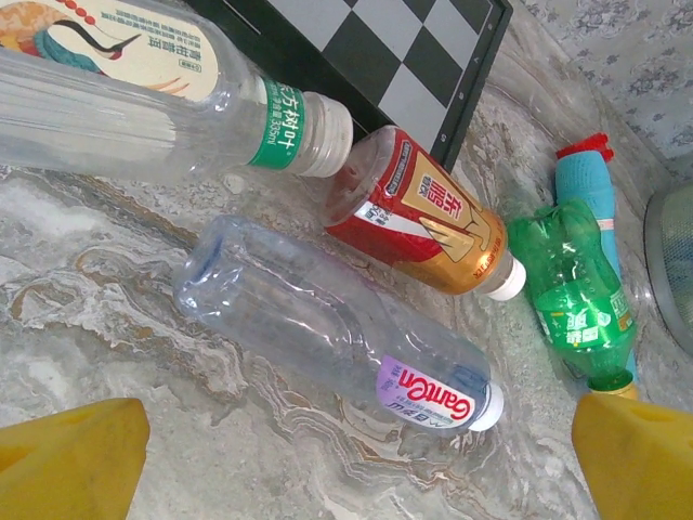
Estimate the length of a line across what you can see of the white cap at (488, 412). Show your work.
Physical size ≈ 2.6 cm
Edge pixels: (480, 431), (499, 388)
Apparent size = √((499 − 480)² + (431 − 388)²) = 47 px
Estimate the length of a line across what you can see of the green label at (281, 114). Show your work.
Physical size ≈ 3.7 cm
Edge pixels: (273, 168), (286, 86)
Apparent size = √((286 − 273)² + (168 − 86)²) = 83 px
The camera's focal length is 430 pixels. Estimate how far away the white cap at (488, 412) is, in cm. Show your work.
Depth = focal length × physical size ÷ apparent size = 430 × 2.6 ÷ 47 = 23.8 cm
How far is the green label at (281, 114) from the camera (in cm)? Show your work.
Depth = focal length × physical size ÷ apparent size = 430 × 3.7 ÷ 83 = 19.2 cm
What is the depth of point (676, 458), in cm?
6.4
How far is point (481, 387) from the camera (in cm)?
21.6
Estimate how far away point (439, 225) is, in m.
0.215
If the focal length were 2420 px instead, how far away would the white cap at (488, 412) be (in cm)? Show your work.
Depth = focal length × physical size ÷ apparent size = 2420 × 2.6 ÷ 47 = 133.9 cm
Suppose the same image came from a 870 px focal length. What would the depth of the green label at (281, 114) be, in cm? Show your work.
Depth = focal length × physical size ÷ apparent size = 870 × 3.7 ÷ 83 = 38.8 cm
